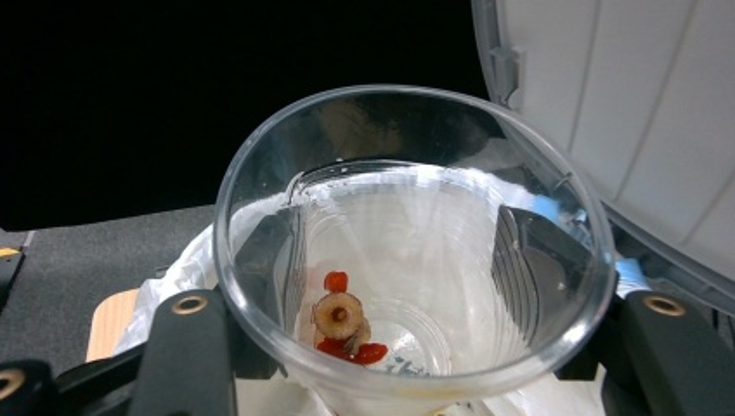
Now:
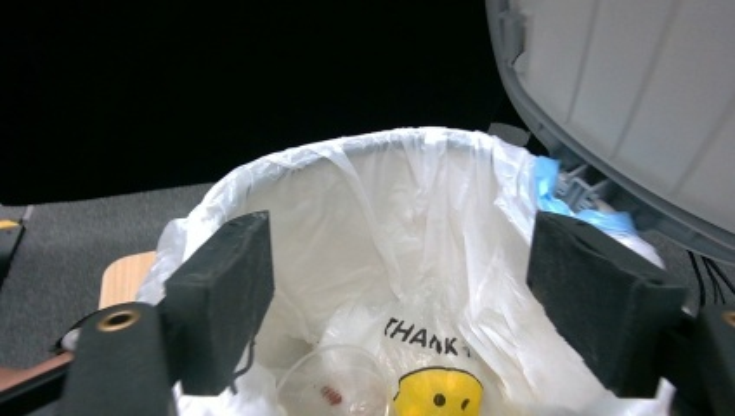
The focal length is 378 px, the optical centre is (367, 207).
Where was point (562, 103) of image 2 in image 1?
[560, 140]
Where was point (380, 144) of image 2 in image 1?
[370, 186]
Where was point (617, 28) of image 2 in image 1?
[615, 69]
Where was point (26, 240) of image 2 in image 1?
[26, 267]
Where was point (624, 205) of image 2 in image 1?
[631, 250]
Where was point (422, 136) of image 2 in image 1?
[414, 175]
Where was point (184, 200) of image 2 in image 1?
[185, 223]
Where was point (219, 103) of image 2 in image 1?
[216, 128]
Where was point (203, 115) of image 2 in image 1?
[201, 140]
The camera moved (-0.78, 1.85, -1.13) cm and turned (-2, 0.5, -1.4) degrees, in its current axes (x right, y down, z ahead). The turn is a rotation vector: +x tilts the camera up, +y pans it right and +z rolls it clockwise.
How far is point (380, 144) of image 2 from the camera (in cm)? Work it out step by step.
In image 1: (370, 186)
Lens distortion: small
With the camera's turn undone = (370, 186) rotated by (2, -0.5, 1.4) degrees = (367, 173)
Shift in y = 173 - 144 = 29 px
Pixels from centre = 173 - 207 = -34 px
Depth = (focal length * move down - pixels from centre * move ahead) / shift = (378 * 1.85 - (-34) * (-1.13)) / 29 = (699.3 - 38.42) / 29 = 660.88 / 29 = 22.8 cm
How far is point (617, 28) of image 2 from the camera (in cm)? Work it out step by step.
In image 1: (615, 69)
Lens distortion: small
With the camera's turn undone = (615, 69) rotated by (2, -0.5, 1.4) degrees = (617, 61)
Shift in y = 61 - 28 = 33 px
Pixels from centre = 61 - 207 = -146 px
Depth = (focal length * move down - pixels from centre * move ahead) / shift = (378 * 1.85 - (-146) * (-1.13)) / 33 = (699.3 - 164.98) / 33 = 534.32 / 33 = 16.2 cm
